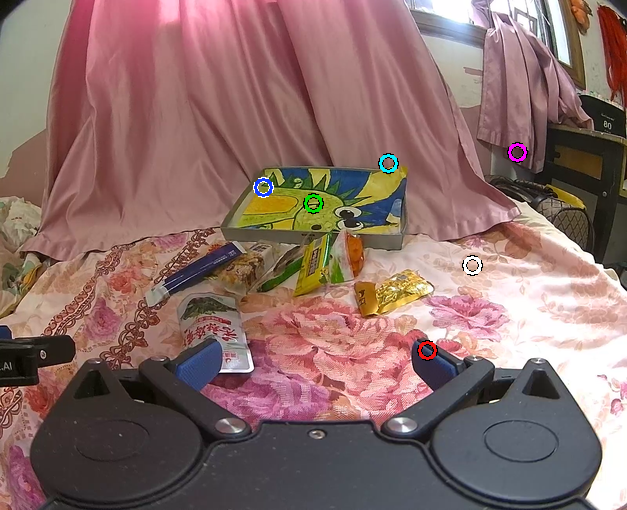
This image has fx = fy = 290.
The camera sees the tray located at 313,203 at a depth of 63.8 centimetres.
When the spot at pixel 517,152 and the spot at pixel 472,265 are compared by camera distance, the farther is the spot at pixel 517,152.
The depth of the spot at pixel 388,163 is 64.3 centimetres.
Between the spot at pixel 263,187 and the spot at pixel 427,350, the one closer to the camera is the spot at pixel 427,350.
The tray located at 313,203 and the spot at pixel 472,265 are 36.3 centimetres apart.
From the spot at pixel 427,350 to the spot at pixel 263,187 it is 65.8 centimetres.
